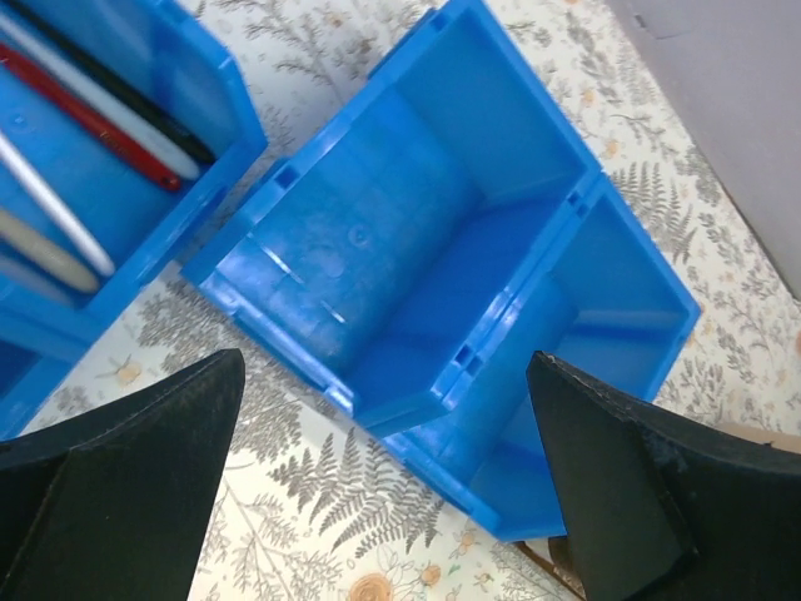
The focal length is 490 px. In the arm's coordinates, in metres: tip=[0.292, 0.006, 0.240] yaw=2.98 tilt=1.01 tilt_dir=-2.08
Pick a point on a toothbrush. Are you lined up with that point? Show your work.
Toothbrush: pixel (81, 84)
Going straight down, the gripper lands at: (239, 342)
Gap right in the picture ≈ -0.098 m
Gap up in the picture ≈ 0.155 m
Picture right, in the arm's axes = (cos(yaw), sin(yaw)) = (cos(2.98), sin(2.98)) = (-0.987, 0.161)
Picture up, in the arm's axes = (-sin(yaw), cos(yaw)) = (-0.161, -0.987)
Move = gap right · picture right + gap up · picture up = -0.098 · (-0.987, 0.161) + 0.155 · (-0.161, -0.987) = (0.072, -0.169) m
Goal = tip + move = (0.292, 0.006) + (0.072, -0.169) = (0.364, -0.163) m
Distance to move = √(0.072² + (-0.169)²) = 0.184 m
Lined up (within 0.02 m)? 0.184 ≥ 0.02, so no
